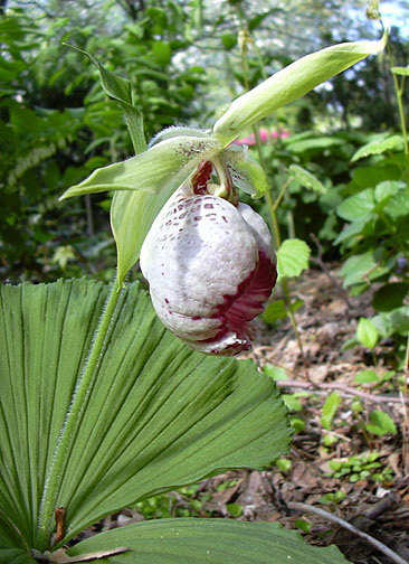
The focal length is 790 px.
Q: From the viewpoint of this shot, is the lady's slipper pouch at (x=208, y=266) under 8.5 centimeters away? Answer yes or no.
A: no
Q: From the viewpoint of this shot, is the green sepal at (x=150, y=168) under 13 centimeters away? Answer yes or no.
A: no
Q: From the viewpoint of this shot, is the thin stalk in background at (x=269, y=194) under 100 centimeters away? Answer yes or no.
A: yes
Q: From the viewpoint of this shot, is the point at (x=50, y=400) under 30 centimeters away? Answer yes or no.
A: yes
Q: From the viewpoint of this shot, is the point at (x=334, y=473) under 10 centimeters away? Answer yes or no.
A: no
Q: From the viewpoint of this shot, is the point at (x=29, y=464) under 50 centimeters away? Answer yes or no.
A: yes
